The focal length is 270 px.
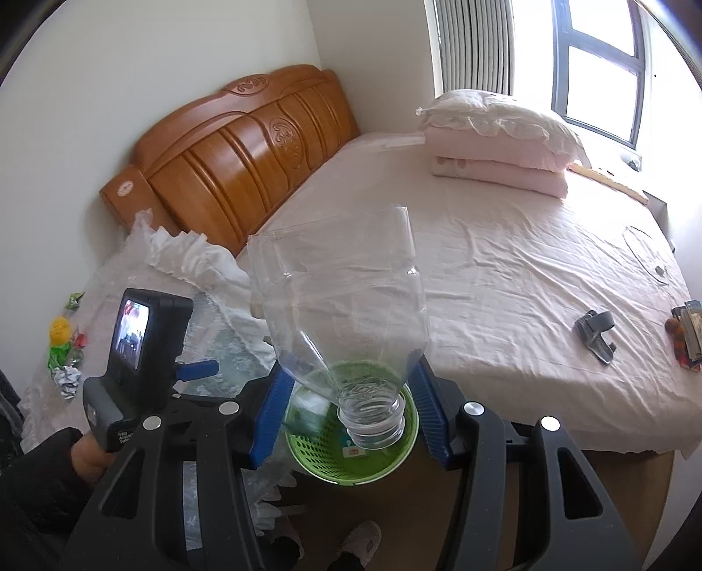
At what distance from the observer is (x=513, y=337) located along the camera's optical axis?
54.8cm

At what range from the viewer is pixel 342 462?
0.62 meters

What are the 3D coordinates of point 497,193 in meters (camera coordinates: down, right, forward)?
(-0.391, 0.600, 0.938)

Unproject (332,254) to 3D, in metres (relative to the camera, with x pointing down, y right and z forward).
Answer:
(-0.013, -0.007, 0.105)

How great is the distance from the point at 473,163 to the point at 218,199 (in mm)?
998

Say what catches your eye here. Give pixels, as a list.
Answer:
- crumpled paper ball (66, 380)
- lace cloth (220, 352)
- cut clear bottle (342, 316)
- basket (386, 466)

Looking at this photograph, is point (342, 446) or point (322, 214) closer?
point (342, 446)

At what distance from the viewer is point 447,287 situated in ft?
2.26

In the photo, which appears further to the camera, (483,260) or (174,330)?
(483,260)

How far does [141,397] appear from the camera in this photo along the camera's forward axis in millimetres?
120

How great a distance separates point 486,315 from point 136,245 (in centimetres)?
88.0

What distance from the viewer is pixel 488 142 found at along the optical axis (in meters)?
0.84

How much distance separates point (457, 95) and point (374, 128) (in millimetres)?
783

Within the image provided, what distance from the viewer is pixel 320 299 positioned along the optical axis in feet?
0.34

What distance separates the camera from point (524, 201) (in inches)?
34.90

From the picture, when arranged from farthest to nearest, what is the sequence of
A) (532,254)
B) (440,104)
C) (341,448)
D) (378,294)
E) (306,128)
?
1. (306,128)
2. (440,104)
3. (532,254)
4. (341,448)
5. (378,294)

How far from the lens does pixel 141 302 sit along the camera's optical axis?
0.487 feet

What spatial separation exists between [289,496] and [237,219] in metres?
1.08
